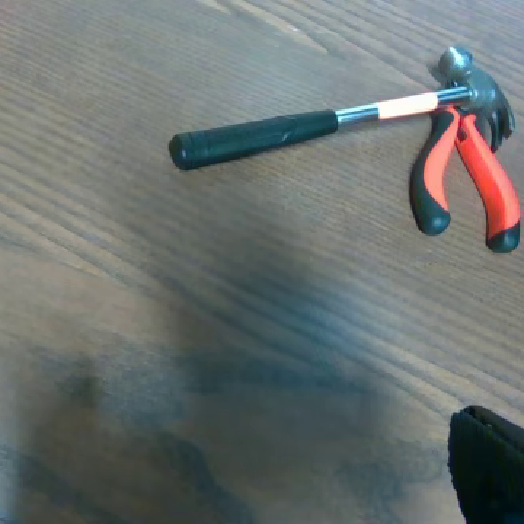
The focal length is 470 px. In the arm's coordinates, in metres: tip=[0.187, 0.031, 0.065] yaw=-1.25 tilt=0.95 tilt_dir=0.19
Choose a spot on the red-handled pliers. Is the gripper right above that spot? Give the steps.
Red-handled pliers: at (454, 125)
Where the gripper would land: (178, 463)
Offset right in the picture ~ 0.135 m
Offset up in the picture ~ 0.163 m
Picture right, in the arm's axes = (cos(yaw), sin(yaw)) = (cos(-1.25), sin(-1.25)) = (0.315, -0.949)
Picture up, in the arm's axes = (-sin(yaw), cos(yaw)) = (0.949, 0.315)
Move = offset right * picture right + offset up * picture up = 0.135 * (0.315, -0.949) + 0.163 * (0.949, 0.315) = (0.197, -0.077) m
New position = tip + move = (0.187, 0.031) + (0.197, -0.077) = (0.384, -0.046) m
Length of the move = sqrt(0.197**2 + (-0.077)**2) = 0.212 m
Lined up (within 0.02 m)? 0.212 >= 0.02, so no
